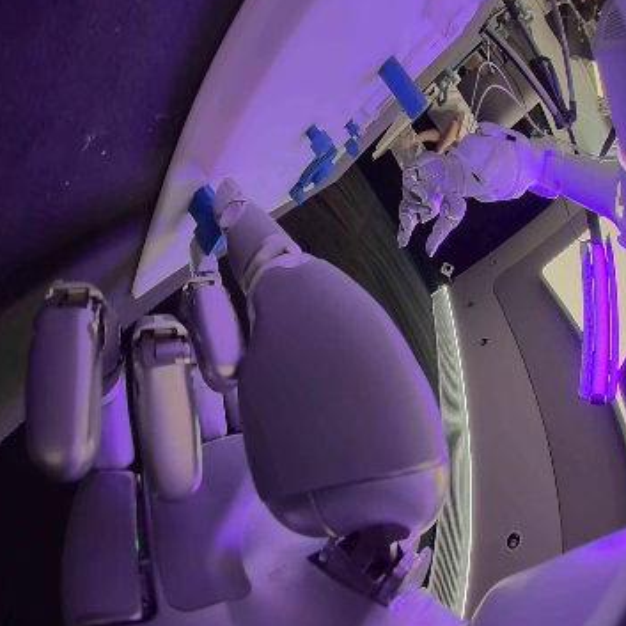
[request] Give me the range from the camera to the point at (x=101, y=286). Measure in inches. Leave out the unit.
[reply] 3.9
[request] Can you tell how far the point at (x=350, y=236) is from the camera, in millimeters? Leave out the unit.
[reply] 1666
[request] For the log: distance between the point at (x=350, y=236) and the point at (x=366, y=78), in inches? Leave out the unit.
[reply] 62.5
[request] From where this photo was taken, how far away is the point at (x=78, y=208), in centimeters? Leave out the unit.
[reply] 5.4
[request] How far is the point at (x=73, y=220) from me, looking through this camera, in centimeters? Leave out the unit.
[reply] 5.5
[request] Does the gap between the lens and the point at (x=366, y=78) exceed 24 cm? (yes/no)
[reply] No.
